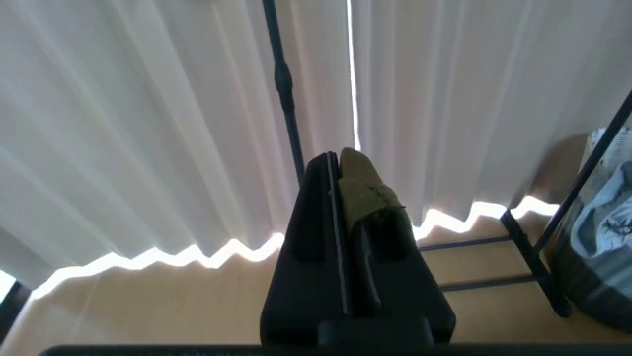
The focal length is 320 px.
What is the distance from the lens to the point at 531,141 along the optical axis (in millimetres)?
1064

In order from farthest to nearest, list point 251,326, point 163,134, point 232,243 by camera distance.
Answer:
point 232,243
point 251,326
point 163,134

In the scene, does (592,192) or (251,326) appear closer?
(592,192)

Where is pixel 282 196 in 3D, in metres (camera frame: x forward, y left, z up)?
(1.187, 0.111, -0.062)

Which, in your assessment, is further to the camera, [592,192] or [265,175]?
[265,175]

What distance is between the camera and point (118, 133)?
3.155 feet

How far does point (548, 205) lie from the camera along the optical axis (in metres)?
1.28

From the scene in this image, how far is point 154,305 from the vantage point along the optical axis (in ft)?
4.20

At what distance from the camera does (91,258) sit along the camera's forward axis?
4.568ft

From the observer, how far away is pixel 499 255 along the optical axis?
1.20 meters

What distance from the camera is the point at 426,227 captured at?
1.32 meters

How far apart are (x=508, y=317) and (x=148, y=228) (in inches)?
52.26

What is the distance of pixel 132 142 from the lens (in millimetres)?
988

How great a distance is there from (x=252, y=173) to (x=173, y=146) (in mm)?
263

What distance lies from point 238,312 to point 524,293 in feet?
3.30

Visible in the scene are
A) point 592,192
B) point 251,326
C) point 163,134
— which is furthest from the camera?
point 251,326

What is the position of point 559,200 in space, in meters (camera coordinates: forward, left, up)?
(1.250, -0.952, -0.081)

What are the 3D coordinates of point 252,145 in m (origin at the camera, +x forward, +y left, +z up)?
(1.034, 0.194, 0.106)

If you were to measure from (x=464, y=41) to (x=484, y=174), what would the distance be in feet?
1.78

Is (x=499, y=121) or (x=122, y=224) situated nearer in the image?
(x=499, y=121)

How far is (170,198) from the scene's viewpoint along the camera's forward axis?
1.17m

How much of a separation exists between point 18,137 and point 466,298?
149.7cm

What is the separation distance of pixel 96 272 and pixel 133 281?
0.20 m
